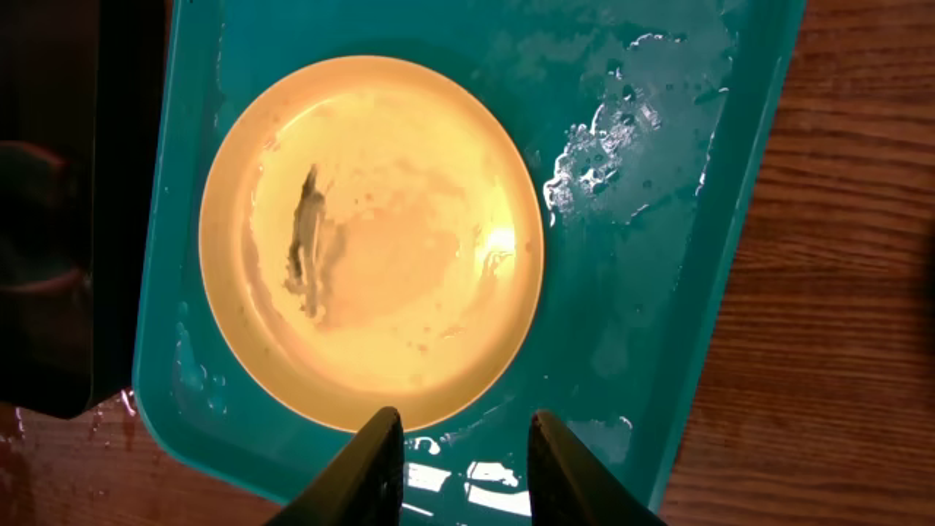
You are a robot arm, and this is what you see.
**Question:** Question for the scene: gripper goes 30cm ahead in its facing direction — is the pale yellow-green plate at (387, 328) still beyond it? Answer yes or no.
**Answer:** No.

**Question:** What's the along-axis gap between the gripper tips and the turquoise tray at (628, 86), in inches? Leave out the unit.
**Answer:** 6.1

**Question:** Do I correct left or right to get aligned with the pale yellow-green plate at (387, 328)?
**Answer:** left

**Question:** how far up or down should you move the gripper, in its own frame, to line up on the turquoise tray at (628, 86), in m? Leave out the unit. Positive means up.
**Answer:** 0.054

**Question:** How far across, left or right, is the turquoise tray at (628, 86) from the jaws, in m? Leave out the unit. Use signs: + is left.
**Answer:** -0.074

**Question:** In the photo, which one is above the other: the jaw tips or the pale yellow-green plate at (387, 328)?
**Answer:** The pale yellow-green plate at (387, 328).

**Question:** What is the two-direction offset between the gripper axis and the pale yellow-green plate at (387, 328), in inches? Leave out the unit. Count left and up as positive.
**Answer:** 1.6, -2.6

